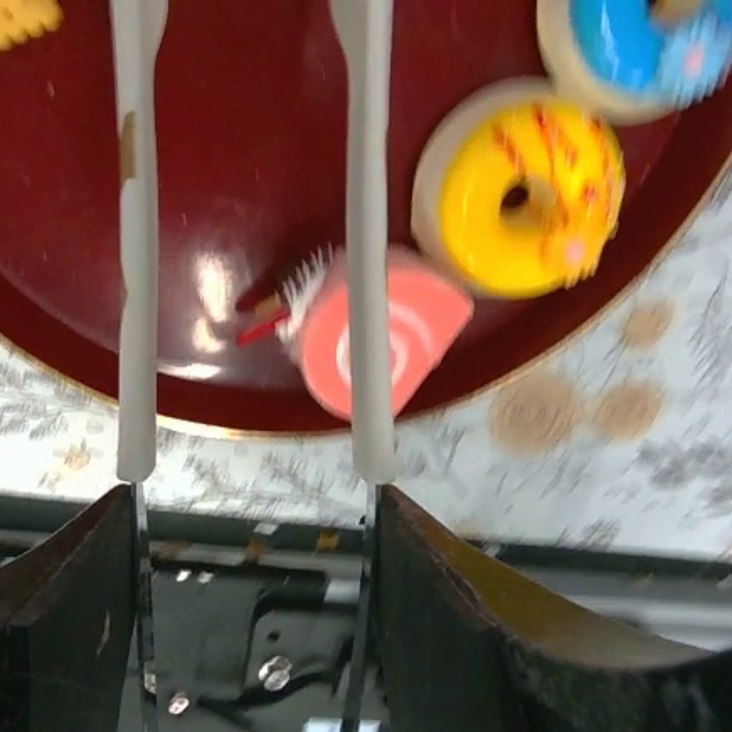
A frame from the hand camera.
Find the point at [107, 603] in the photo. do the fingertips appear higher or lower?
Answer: The fingertips are higher in the photo.
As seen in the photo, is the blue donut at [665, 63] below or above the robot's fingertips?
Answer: The blue donut at [665, 63] appears above the robot's fingertips in the photo.
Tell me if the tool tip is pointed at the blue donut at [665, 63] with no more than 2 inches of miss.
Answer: no
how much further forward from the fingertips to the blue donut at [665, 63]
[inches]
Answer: Close to 5.3 inches.
